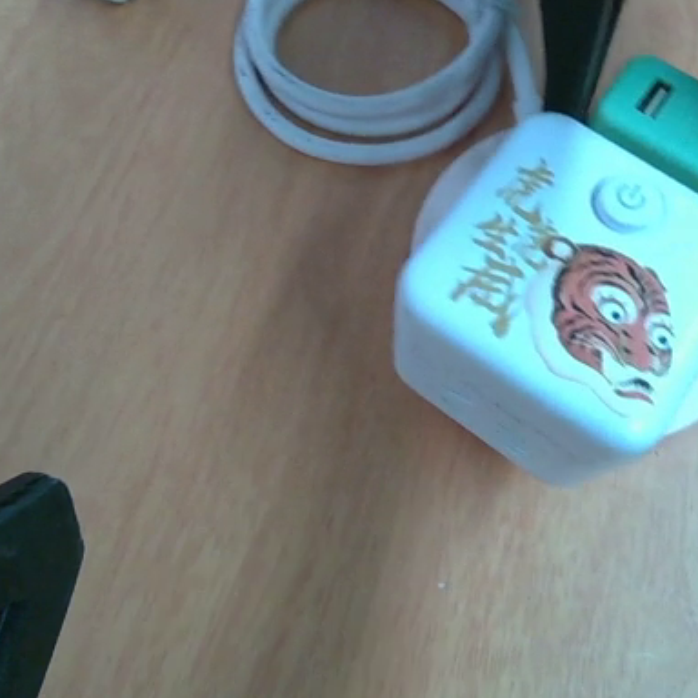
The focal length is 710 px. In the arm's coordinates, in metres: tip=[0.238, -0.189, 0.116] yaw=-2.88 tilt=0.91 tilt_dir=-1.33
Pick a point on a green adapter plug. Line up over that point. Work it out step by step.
Green adapter plug: at (657, 113)
Where the gripper would land: (401, 568)
Offset right in the picture ≈ 0.058 m
Offset up in the picture ≈ 0.094 m
Picture right, in the arm's axes = (cos(yaw), sin(yaw)) = (cos(-2.88), sin(-2.88)) = (-0.966, -0.259)
Picture up, in the arm's axes = (-sin(yaw), cos(yaw)) = (0.259, -0.966)
Move = offset right × picture right + offset up × picture up = 0.058 × (-0.966, -0.259) + 0.094 × (0.259, -0.966) = (-0.032, -0.106) m
Target = tip + move = (0.238, -0.189) + (-0.032, -0.106) = (0.206, -0.295) m
Length of the move = √((-0.032)² + (-0.106)²) = 0.111 m
Already lined up (within 0.02 m)? 0.111 ≥ 0.02, so no
